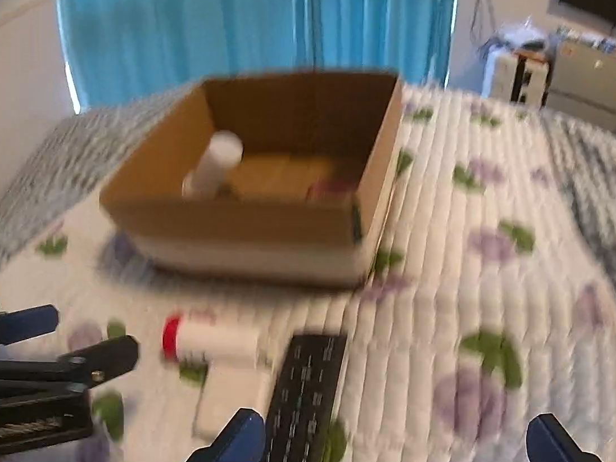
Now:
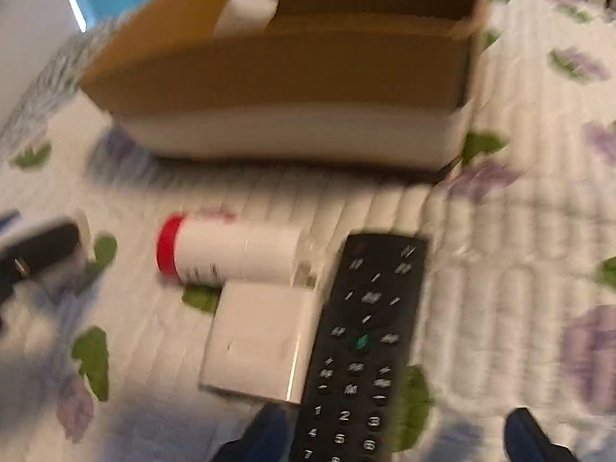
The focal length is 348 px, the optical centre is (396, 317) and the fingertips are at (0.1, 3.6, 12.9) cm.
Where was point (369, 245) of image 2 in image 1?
[305, 343]
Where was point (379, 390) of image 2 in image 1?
[310, 432]
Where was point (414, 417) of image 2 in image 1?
[335, 451]
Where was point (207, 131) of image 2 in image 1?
[192, 254]
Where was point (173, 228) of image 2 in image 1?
[174, 326]
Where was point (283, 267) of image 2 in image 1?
[249, 356]
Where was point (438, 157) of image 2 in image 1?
[352, 278]
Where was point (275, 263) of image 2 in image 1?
[244, 353]
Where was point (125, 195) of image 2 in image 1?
[130, 291]
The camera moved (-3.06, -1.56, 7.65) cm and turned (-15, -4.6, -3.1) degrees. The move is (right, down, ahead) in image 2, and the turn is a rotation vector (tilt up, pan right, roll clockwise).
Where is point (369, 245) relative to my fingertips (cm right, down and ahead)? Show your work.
Same point in image 1: (305, 343)
Lens distortion: small
Corrected for the turn = (305, 343) rotated by (15, 4.6, 3.1) degrees = (334, 247)
Parallax in x = 334 - 369 = -35 px
Pixels from centre = 334 - 396 = -62 px
Depth = (focal length × move right - pixels from centre × move ahead) / parallax = (348 × (-3.06) - (-62) × 7.65) / (-35) = (-1064.88 - (-474.3)) / (-35) = -590.58 / (-35) = 16.9 cm
Right of the camera = (x - centre x) × depth / focal length = (369 - 396) × 16.9 / 348 = -1.3 cm
Down from the camera = (y - centre y) × depth / focal length = (245 - 317) × 16.9 / 348 = -3.5 cm
From the fingertips = (right, down, depth) - fingertips = (-1.3, -3.5, 16.9) - (0.1, 3.6, 12.9) = (-1.4, -7.1, 4.0) cm
Would the fingertips close on that exact spot? no
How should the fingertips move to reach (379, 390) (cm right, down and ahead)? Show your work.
Same point in image 1: (310, 432)
Lens distortion: too large to triangulate
Estimated depth ≈ 13.3 cm
Right of the camera = (x - centre x) × depth / focal length = (379 - 396) × 13.3 / 348 = -0.6 cm
Down from the camera = (y - centre y) × depth / focal length = (390 - 317) × 13.3 / 348 = 2.8 cm
From the fingertips = (right, down, depth) - fingertips = (-0.6, 2.8, 13.3) - (0.1, 3.6, 12.9) = (-0.7, -0.8, 0.4) cm
Would the fingertips close on that exact spot? maybe
